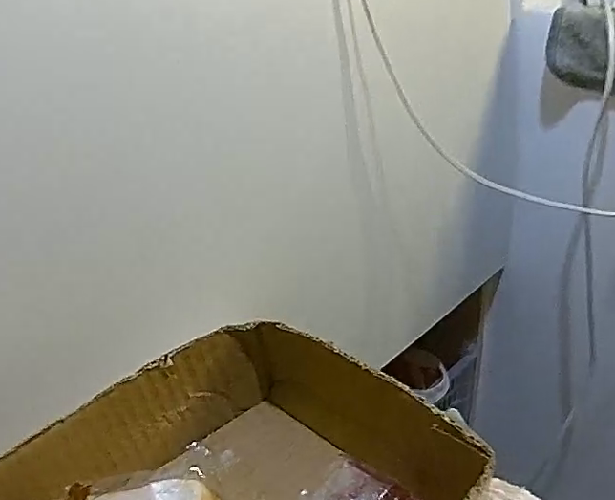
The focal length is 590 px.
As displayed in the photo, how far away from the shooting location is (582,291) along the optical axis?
0.644m

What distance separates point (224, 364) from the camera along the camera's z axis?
32.4 centimetres

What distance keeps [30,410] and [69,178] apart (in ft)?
0.438

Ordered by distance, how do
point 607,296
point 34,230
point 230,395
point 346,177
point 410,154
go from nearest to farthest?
point 34,230
point 230,395
point 346,177
point 410,154
point 607,296

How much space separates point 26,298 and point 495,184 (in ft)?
1.637

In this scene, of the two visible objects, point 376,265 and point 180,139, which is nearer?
point 180,139

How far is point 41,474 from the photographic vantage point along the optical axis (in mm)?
254

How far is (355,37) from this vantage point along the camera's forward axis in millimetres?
416

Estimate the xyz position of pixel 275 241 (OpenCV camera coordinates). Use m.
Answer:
(-0.022, -0.006, 0.415)

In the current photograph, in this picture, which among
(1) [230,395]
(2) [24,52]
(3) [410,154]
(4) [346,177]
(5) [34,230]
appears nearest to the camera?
(2) [24,52]

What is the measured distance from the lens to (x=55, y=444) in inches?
10.23

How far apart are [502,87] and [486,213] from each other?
0.142m

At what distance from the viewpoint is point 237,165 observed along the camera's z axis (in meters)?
0.371

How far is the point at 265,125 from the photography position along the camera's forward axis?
14.93 inches

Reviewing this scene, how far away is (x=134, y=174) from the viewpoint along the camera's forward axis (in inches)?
12.52

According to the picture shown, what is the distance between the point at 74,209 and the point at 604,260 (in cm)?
55.5

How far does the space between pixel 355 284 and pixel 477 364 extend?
15.01 inches

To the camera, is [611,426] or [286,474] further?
[611,426]

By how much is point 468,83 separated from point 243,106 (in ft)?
0.893

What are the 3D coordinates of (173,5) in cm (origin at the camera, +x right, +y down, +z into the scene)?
(-7.1, -14.0, 30.5)

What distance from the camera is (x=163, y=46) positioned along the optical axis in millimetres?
308

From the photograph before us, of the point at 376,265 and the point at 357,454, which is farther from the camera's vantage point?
the point at 376,265

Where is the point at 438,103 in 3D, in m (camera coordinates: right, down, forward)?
(0.118, -0.135, 0.514)
